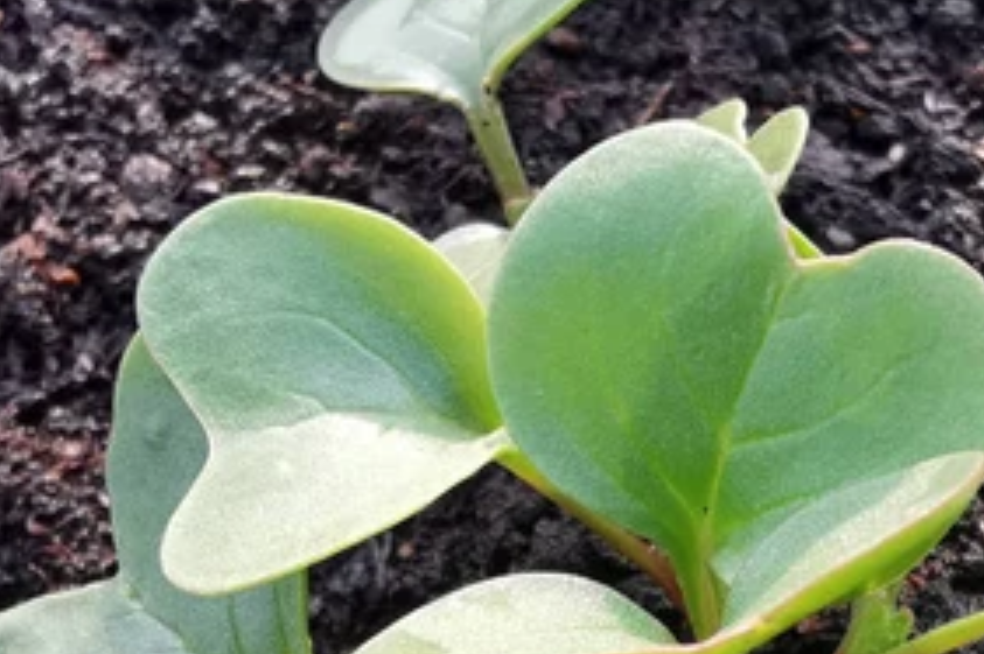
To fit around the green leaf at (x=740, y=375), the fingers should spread 2.3 centimeters.
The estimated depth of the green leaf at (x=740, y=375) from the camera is 12.4 centimeters.
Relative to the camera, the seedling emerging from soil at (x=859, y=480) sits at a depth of 12.1 centimeters.
